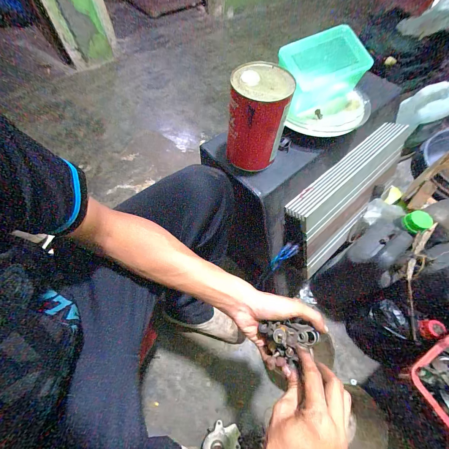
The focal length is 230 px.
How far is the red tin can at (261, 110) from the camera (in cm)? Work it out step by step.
Opposite edges: (264, 61), (257, 172)
Physical size ≈ 19.9 cm
Size in pixels = √((264 - 257)² + (172 - 61)²) = 111 px
Depth = focal length · physical size / size in pixels = 230 · 19.9 / 111 = 41.2 cm
